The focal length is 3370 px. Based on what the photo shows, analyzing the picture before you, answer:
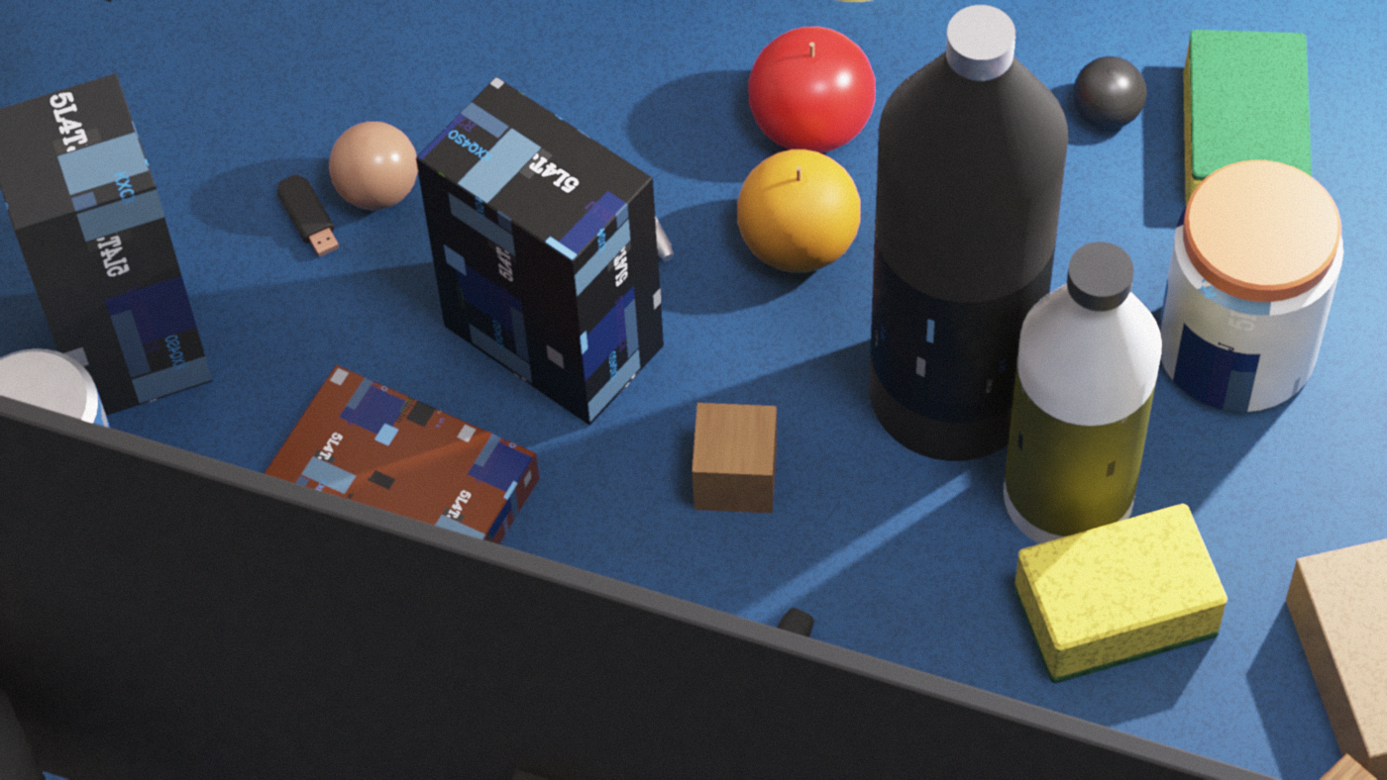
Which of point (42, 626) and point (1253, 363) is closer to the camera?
point (42, 626)

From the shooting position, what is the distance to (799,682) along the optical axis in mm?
1197

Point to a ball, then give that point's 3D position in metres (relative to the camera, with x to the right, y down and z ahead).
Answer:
[373,165], at (-0.171, -0.119, 1.792)

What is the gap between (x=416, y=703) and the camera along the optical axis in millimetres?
1335

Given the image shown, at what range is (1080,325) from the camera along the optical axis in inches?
61.51

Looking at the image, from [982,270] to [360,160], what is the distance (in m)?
0.382

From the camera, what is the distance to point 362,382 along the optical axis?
1.741 meters

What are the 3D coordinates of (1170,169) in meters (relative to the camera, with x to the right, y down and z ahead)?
(0.259, -0.120, 1.829)

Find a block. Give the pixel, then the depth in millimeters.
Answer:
[734, 457], 1699 millimeters

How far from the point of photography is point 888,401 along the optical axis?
67.85 inches

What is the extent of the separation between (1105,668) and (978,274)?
224mm

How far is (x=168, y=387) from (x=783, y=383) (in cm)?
32.2

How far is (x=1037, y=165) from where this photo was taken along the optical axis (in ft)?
5.051

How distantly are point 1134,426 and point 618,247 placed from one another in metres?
0.267

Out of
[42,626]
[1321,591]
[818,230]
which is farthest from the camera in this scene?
[818,230]

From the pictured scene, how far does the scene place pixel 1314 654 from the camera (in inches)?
65.44

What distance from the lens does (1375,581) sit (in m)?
1.648

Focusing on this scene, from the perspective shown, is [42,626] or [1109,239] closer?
[42,626]

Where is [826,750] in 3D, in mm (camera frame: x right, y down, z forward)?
(49, 133, 1239)
